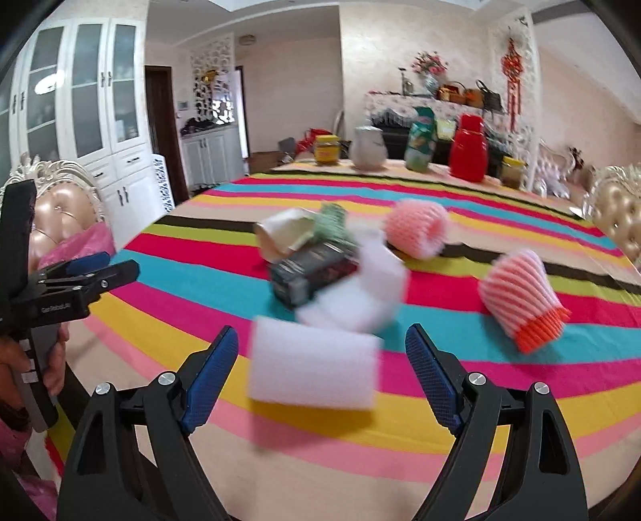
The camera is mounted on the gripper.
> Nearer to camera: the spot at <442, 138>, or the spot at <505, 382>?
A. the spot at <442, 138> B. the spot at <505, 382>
B
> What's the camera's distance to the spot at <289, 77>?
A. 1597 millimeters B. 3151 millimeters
B
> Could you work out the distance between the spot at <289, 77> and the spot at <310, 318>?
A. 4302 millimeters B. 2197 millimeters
A
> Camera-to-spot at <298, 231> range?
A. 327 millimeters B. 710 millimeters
A
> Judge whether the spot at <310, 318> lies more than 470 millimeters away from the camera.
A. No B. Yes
A
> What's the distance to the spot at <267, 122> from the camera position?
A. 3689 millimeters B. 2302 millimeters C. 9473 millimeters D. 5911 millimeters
A
